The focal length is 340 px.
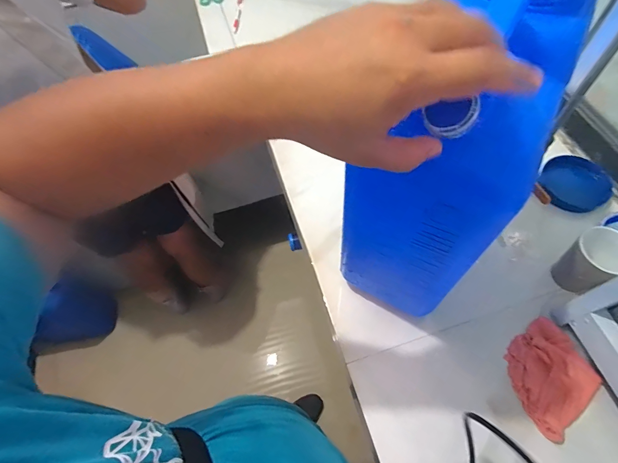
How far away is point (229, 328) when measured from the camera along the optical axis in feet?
4.877

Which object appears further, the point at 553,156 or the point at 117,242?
the point at 117,242

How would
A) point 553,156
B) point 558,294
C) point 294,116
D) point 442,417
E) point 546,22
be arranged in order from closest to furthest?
1. point 294,116
2. point 546,22
3. point 442,417
4. point 558,294
5. point 553,156

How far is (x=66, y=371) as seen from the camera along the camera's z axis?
1.328 m

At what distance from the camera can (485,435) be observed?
0.470 meters

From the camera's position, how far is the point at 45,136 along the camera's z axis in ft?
0.756

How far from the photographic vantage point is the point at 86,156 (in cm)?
25.5

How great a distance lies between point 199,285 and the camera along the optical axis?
4.413ft

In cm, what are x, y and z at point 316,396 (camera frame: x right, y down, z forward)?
(2.8, 63.6, 130.0)

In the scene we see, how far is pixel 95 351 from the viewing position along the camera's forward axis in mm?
1384

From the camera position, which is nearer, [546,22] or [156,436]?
[156,436]

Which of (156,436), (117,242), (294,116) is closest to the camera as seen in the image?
(294,116)

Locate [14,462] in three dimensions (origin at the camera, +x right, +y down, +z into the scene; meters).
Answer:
(-0.152, 0.119, 0.177)

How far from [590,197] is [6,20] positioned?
104.4 cm

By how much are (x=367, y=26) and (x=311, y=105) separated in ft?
0.171

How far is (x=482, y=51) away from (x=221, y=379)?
188.6 cm

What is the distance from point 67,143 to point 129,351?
139.8 cm

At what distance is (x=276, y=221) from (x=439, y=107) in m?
1.173

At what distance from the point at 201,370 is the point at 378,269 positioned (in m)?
1.251

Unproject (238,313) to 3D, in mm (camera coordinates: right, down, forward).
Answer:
(-302, 355, 1481)

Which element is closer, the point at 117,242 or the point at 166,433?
the point at 166,433

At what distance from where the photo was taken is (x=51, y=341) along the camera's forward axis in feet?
4.309

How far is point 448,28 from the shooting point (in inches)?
7.45
